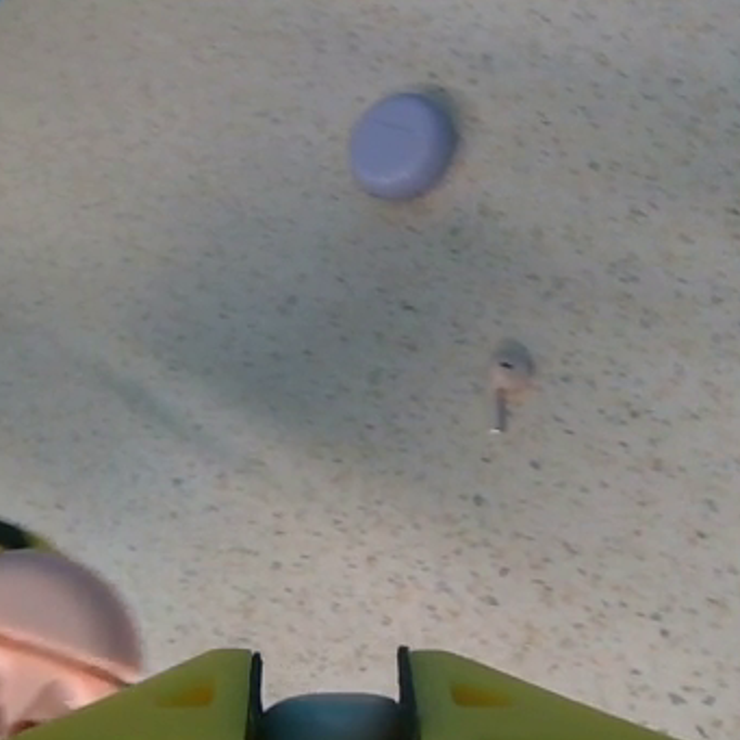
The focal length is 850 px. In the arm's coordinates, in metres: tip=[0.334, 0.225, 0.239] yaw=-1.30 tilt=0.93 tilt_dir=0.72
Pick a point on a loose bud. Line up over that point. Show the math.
Loose bud: pixel (508, 378)
Spot straight below the gripper: (332, 695)
Gap right in the image ≈ -0.047 m (measured in the arm's xy plane; from this camera angle, the point appears right of the landing spot)
Gap up in the image ≈ 0.114 m
Image right, in the arm's axes = (cos(yaw), sin(yaw)) = (cos(-1.30), sin(-1.30)) = (0.267, -0.964)
Image up, in the arm's axes = (-sin(yaw), cos(yaw)) = (0.964, 0.267)
Move = gap right × image right + gap up × image up = -0.047 × (0.267, -0.964) + 0.114 × (0.964, 0.267) = (0.097, 0.076) m
Target = tip + move = (0.334, 0.225) + (0.097, 0.076) = (0.431, 0.301) m
Distance to move = √(0.097² + 0.076²) = 0.123 m
Lined up to begin with (within 0.02 m)? 0.123 ≥ 0.02, so no
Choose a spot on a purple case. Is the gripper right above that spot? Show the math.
Purple case: pixel (402, 144)
Spot straight below the gripper: (332, 695)
Gap right in the image ≈ -0.082 m (measured in the arm's xy plane; from this camera angle, the point appears right of the landing spot)
Gap up in the image ≈ 0.226 m
Image right, in the arm's axes = (cos(yaw), sin(yaw)) = (cos(-1.30), sin(-1.30)) = (0.267, -0.964)
Image up, in the arm's axes = (-sin(yaw), cos(yaw)) = (0.964, 0.267)
Move = gap right × image right + gap up × image up = -0.082 × (0.267, -0.964) + 0.226 × (0.964, 0.267) = (0.196, 0.139) m
Target = tip + move = (0.334, 0.225) + (0.196, 0.139) = (0.530, 0.364) m
Distance to move = √(0.196² + 0.139²) = 0.240 m
Lined up (within 0.02 m)? 0.240 ≥ 0.02, so no
